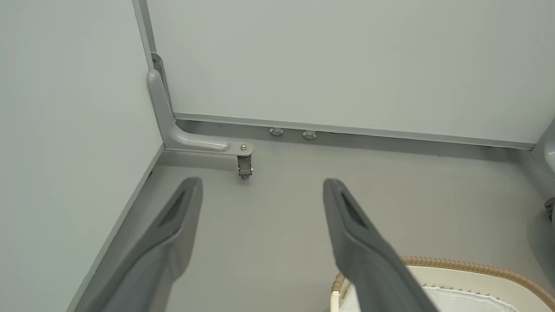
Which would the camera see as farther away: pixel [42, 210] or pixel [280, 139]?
Pixel [280, 139]

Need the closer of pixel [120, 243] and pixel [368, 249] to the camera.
Pixel [368, 249]

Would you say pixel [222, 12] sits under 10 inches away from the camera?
No

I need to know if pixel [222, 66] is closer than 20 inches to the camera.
No

